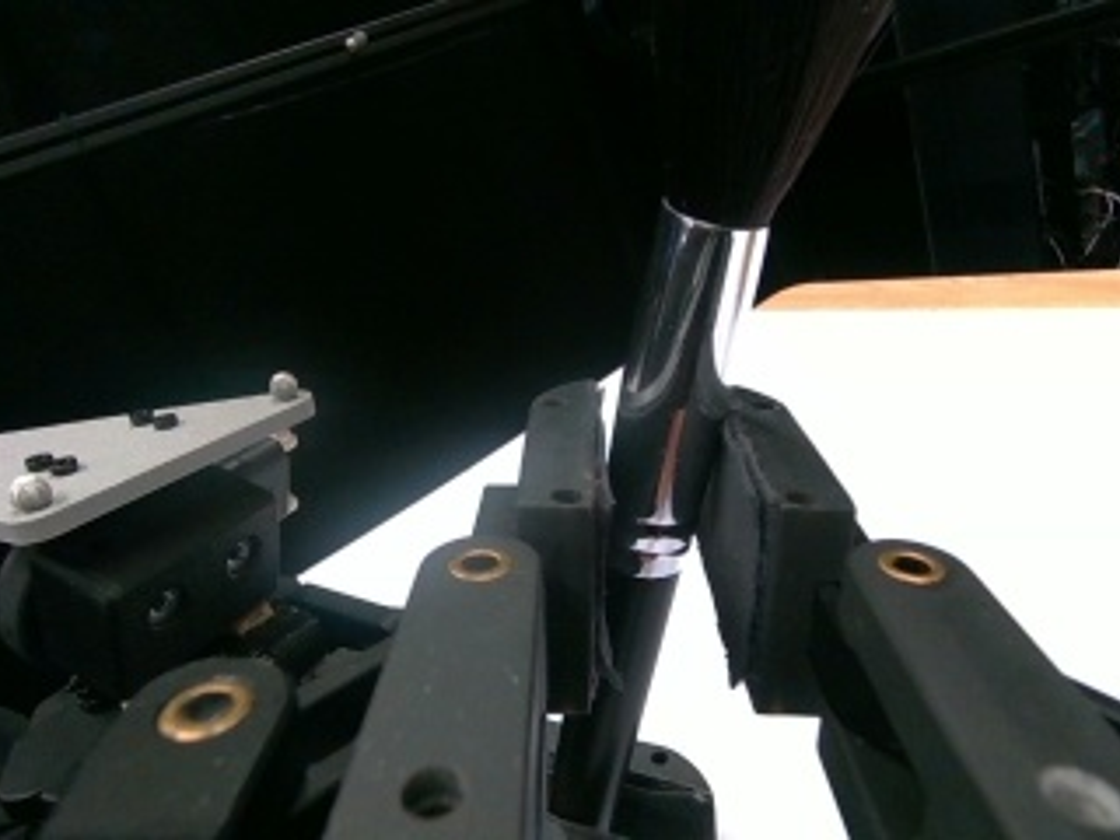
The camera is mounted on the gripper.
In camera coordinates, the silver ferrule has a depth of 82 millimeters.
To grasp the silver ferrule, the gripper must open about 12 millimeters.
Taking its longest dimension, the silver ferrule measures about 44 millimeters.
